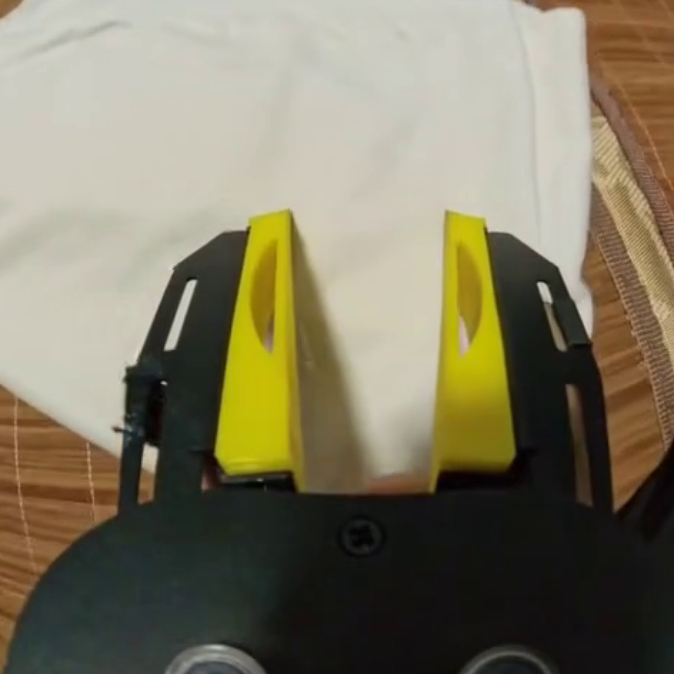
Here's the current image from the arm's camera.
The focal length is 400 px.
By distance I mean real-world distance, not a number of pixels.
Q: Give an estimate of the distance between the point at (641, 421) and the point at (643, 264).
A: Approx. 9.6 centimeters.
Q: Give an estimate of the distance between the point at (657, 434) and the point at (667, 467).
A: Approx. 2.2 centimeters.
Q: Give an estimate of the distance between the point at (673, 427) and the point at (649, 360).
A: Approx. 4.4 centimeters.
Q: Range to the point at (631, 66)?
A: Approx. 22.1 centimeters.
Q: Looking at this photo, what's the depth of the point at (667, 467)?
A: Approx. 18.0 centimeters.
Q: Distance of the point at (649, 360) from the lens?
A: Approx. 19.1 centimeters.
